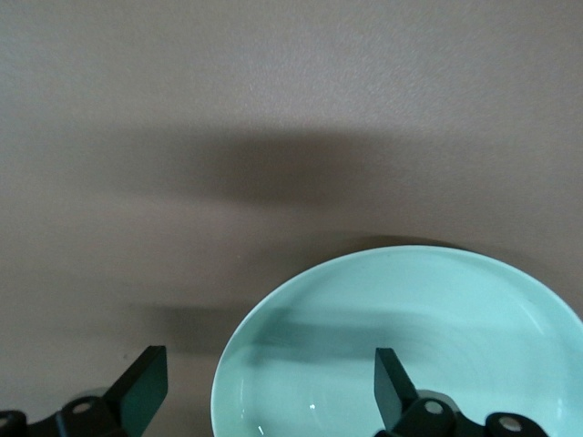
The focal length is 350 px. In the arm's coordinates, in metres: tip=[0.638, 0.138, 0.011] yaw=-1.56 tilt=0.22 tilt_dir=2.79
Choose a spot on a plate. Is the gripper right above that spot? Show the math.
Plate: at (478, 332)
Spot straight below the gripper: (275, 339)
Offset right in the image ≈ 0.098 m
Offset up in the image ≈ 0.006 m
Image right, in the arm's axes = (cos(yaw), sin(yaw)) = (cos(-1.56), sin(-1.56)) = (0.011, -1.000)
Image up, in the arm's axes = (-sin(yaw), cos(yaw)) = (1.000, 0.011)
Move = offset right × image right + offset up × image up = 0.098 × (0.011, -1.000) + 0.006 × (1.000, 0.011) = (0.007, -0.098) m
Target = tip + move = (0.638, 0.138) + (0.007, -0.098) = (0.645, 0.040) m
Length of the move = √(0.007² + (-0.098)²) = 0.098 m
Lined up (within 0.02 m)? 0.098 ≥ 0.02, so no
